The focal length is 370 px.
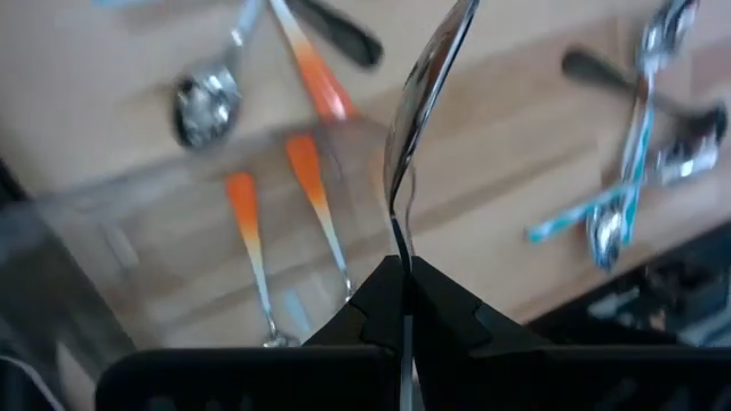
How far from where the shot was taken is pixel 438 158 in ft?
0.869

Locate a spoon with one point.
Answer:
[428, 93]

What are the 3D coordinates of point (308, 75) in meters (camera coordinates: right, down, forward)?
(-0.036, -0.079, 0.220)

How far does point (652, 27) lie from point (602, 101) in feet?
0.206

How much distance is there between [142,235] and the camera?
220 millimetres

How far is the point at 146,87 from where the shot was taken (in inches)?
7.87

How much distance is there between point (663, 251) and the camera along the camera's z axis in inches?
14.33

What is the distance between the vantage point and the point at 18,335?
212mm

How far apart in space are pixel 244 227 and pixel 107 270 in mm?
83

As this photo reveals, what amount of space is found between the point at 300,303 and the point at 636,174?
11.81 inches

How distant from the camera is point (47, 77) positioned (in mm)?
187

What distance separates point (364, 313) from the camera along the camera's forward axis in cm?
7.0

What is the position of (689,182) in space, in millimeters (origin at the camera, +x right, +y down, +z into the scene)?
(303, -26, 346)

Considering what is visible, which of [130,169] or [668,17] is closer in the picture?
[130,169]

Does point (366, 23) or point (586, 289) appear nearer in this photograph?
point (366, 23)

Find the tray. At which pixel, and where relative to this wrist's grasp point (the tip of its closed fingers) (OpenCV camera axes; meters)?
(103, 239), offset (-0.166, -0.002, 0.105)

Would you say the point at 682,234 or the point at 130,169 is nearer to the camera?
the point at 130,169

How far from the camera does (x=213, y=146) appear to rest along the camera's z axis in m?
0.217

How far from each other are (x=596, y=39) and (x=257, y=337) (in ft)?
1.090
